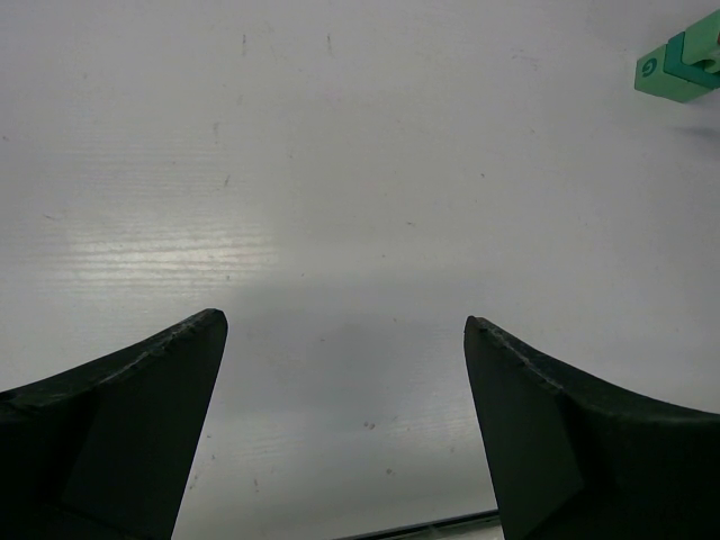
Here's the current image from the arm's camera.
1. Is point (x=686, y=248) nearer to the point the photo was taken from than point (x=353, y=447)? Reply YES or NO.
NO.
2. Point (x=277, y=368) — depth in metres?
Around 0.322m.
3. What depth would a depth sensor at the camera report for point (x=8, y=357) in metres?
Around 0.280m.
